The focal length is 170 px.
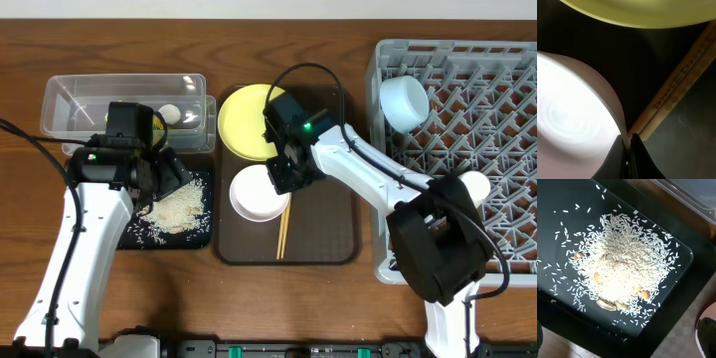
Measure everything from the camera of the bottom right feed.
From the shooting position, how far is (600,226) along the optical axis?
21.0 centimetres

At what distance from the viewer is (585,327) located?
0.23 metres

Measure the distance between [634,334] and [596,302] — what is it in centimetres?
7.4

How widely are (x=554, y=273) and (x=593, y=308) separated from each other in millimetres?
71

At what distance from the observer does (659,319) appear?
234 millimetres

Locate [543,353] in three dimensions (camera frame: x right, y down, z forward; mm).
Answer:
(-123, 126, 240)

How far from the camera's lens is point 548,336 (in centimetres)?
23.5

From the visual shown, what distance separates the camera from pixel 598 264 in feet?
0.71

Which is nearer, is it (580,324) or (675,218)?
(675,218)

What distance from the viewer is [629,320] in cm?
24.0

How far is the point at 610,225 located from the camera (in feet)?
0.69

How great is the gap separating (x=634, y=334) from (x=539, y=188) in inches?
9.13

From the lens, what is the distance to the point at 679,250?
0.23 meters

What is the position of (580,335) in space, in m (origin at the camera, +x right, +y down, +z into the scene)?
(-0.059, 0.085, 0.208)

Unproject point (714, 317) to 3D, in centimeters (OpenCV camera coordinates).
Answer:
(11.4, 6.3, 21.9)

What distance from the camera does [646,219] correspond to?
0.21 metres

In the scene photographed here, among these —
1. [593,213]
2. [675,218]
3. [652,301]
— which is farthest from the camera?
[652,301]

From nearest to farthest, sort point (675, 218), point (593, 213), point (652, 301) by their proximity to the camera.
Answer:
point (675, 218) < point (593, 213) < point (652, 301)

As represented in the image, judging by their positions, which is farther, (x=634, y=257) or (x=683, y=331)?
(x=683, y=331)

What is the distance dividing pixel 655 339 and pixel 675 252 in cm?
11.9

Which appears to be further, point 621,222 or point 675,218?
point 621,222

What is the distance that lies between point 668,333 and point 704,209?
0.17m

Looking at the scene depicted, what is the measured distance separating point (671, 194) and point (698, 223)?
54 millimetres
